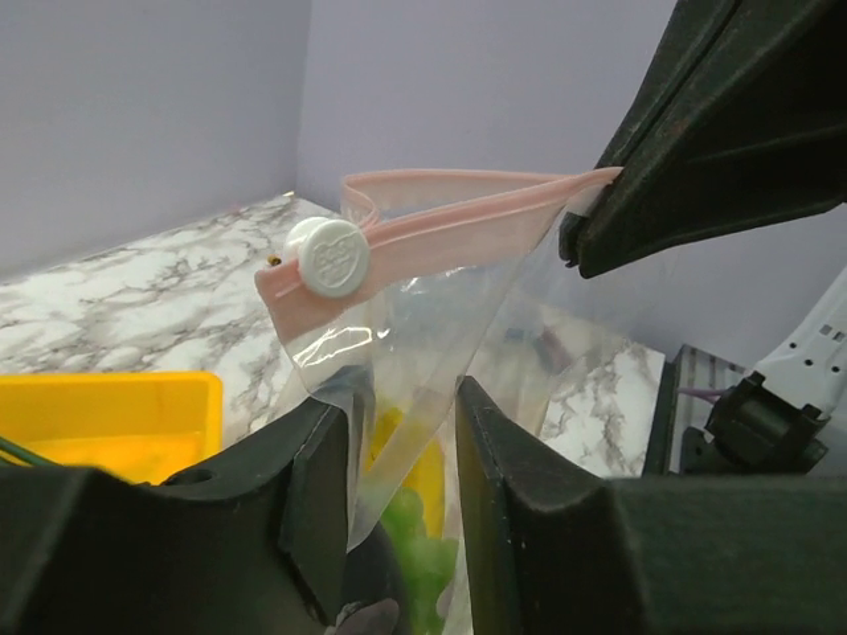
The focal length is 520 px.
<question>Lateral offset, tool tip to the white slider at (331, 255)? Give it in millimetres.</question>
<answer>Left 13 millimetres.</answer>
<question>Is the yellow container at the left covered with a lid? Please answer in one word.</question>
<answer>No</answer>
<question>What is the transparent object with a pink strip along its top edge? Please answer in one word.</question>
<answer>Bag</answer>
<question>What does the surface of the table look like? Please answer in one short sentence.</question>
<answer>The surface has a white marble pattern with grey veins.</answer>
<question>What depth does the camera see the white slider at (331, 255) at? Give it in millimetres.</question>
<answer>104 millimetres.</answer>
